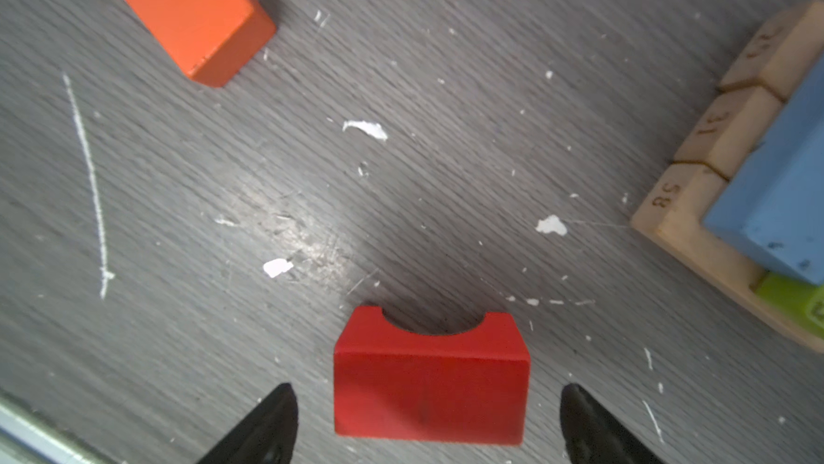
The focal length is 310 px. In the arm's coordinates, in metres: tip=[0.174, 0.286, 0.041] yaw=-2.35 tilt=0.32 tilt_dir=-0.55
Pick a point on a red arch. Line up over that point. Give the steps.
Red arch: pixel (432, 374)
Going straight down, the gripper lands at: (426, 394)
Error right in the image: about 0.001 m
Error up in the image: about 0.006 m
Image right, in the arm's axes = (cos(yaw), sin(yaw)) = (cos(-2.35), sin(-2.35)) = (-0.703, -0.711)
Image up, in the arm's axes = (-sin(yaw), cos(yaw)) = (0.711, -0.703)
Move = error right * image right + error up * image up = 0.001 * (-0.703, -0.711) + 0.006 * (0.711, -0.703) = (0.004, -0.005) m
Target = tip + move = (0.174, 0.286) + (0.004, -0.005) = (0.178, 0.281) m
Length of the move = sqrt(0.004^2 + (-0.005)^2) = 0.006 m
Lined up before the move (within 0.02 m)? 0.006 < 0.02, so yes
